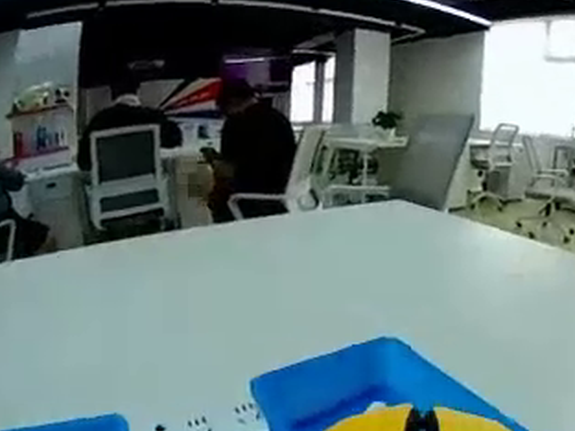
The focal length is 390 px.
Is the white table at column 398, row 290 located more distant from the camera compared to the blue bin at column 378, row 393? Yes or no?
yes
What's the depth to the spot at pixel column 452, row 323? [m]
0.39 metres
From where the camera stands, is the spot at pixel column 375, row 133 or the spot at pixel column 131, row 179 closer?
the spot at pixel column 131, row 179
